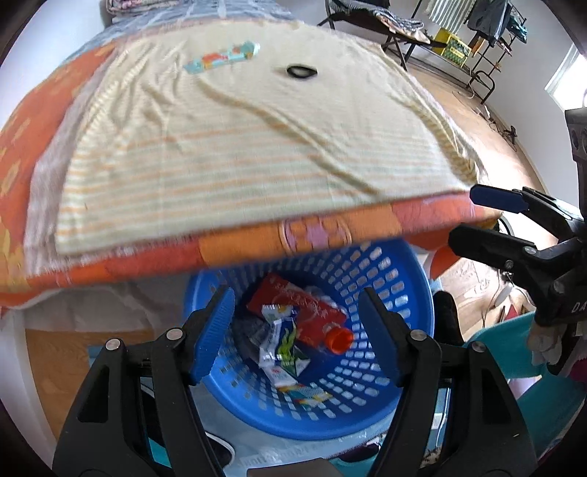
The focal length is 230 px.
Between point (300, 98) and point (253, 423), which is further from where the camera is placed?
point (300, 98)

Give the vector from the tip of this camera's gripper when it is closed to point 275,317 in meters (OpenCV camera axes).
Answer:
(-0.027, 0.091, 0.183)

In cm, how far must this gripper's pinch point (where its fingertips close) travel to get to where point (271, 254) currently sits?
3.1

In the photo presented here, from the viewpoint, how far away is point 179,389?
0.046 m

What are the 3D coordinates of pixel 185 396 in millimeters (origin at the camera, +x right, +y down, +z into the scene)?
(-30, 45, 44)

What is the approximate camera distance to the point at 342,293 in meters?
0.383

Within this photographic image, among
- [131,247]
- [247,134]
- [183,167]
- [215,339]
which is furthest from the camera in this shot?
[247,134]

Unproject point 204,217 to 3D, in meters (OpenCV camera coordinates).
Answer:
(-0.061, -0.010, 0.144)

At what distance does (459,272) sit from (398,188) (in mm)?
573

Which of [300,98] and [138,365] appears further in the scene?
[300,98]

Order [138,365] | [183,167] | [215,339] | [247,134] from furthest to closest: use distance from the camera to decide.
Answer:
[247,134] → [183,167] → [215,339] → [138,365]

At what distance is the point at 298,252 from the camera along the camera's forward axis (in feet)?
0.509

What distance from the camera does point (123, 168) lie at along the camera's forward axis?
141 millimetres

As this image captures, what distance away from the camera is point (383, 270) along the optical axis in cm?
27.6

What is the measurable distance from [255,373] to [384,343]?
0.296m

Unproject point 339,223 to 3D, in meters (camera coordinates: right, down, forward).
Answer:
(0.034, -0.006, 0.169)

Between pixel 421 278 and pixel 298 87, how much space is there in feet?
0.850

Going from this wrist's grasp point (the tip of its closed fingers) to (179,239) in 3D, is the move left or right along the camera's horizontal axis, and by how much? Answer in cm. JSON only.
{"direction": "left", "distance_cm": 7.6}

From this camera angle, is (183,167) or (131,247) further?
(183,167)

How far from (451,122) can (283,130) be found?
35.8 cm

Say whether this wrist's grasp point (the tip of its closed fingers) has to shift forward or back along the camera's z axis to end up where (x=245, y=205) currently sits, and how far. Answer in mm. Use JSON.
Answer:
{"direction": "forward", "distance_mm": 23}

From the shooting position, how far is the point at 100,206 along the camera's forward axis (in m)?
0.125

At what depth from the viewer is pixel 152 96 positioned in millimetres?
176

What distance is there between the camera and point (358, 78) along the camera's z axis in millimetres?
277

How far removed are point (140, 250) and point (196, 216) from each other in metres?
0.047

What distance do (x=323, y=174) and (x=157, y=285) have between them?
1.319ft

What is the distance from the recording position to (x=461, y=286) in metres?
0.537
